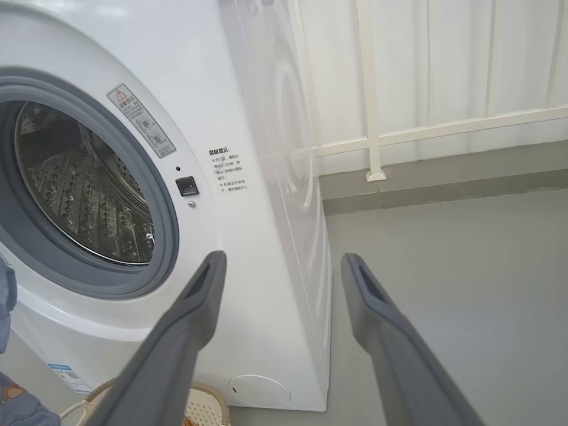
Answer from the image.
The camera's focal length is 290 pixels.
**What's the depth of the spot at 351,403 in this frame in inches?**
19.6 inches.

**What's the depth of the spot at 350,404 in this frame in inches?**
19.5 inches.

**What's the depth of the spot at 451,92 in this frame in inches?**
34.4 inches.

